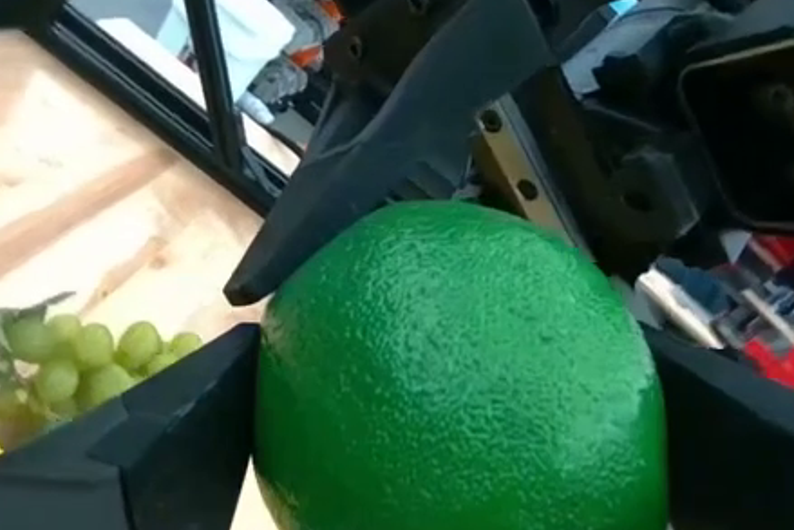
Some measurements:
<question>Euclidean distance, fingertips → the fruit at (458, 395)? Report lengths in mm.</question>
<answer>Looks like 38 millimetres.</answer>
